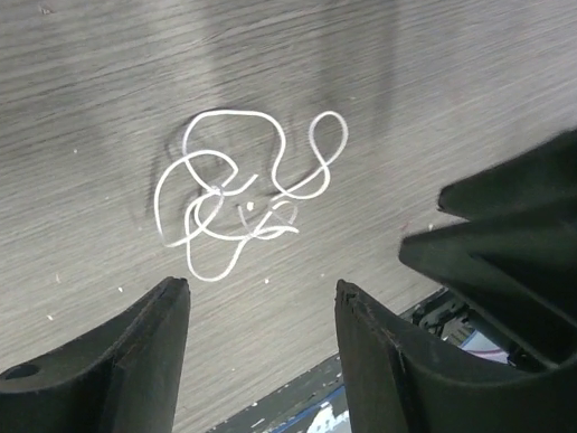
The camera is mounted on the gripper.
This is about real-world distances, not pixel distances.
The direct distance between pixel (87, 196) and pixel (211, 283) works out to 94 millimetres.
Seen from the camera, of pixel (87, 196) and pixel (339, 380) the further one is pixel (339, 380).
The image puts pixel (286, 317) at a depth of 314 millimetres.
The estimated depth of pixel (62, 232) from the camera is 187 millimetres.
